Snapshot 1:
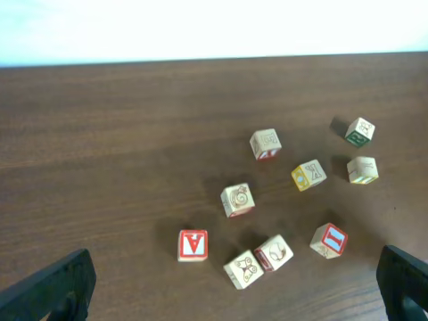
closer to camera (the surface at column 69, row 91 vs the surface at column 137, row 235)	the surface at column 137, row 235
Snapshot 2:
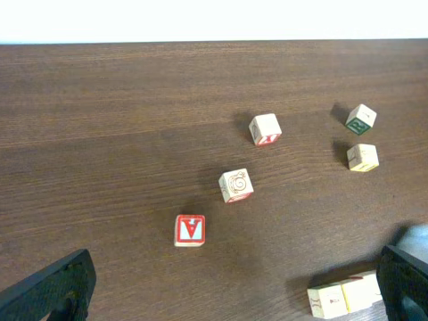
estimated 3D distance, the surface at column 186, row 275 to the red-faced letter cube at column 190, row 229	55mm
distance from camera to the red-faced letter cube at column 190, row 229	314mm
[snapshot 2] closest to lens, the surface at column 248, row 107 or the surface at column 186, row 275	the surface at column 186, row 275
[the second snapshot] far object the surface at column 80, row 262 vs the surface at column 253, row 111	the surface at column 253, row 111
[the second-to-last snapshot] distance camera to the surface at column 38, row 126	381mm
